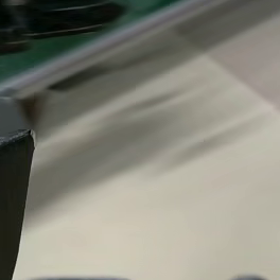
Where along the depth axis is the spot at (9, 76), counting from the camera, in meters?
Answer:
Looks like 0.380 meters.
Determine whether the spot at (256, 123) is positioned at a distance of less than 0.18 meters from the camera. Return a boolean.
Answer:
false
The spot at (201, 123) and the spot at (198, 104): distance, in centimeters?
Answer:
Roughly 3.0 centimeters in a straight line.
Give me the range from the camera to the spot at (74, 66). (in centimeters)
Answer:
40.0 centimeters or so.
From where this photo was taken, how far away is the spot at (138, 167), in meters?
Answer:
Its depth is about 0.384 meters.
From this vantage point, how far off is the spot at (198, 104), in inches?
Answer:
Somewhere near 17.2 inches.
